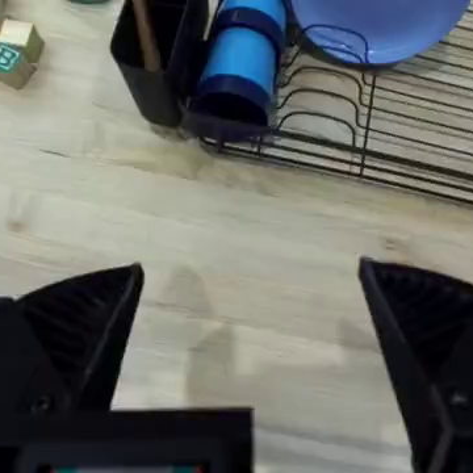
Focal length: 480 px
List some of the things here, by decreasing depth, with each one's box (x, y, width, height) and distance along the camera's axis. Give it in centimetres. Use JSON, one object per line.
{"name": "blue plate", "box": [292, 0, 178, 66], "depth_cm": 51.9}
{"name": "black utensil holder", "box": [110, 0, 99, 127], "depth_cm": 44.6}
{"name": "blue cup", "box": [193, 26, 84, 100], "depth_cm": 42.9}
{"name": "wooden utensil", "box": [131, 0, 31, 72], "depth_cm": 42.1}

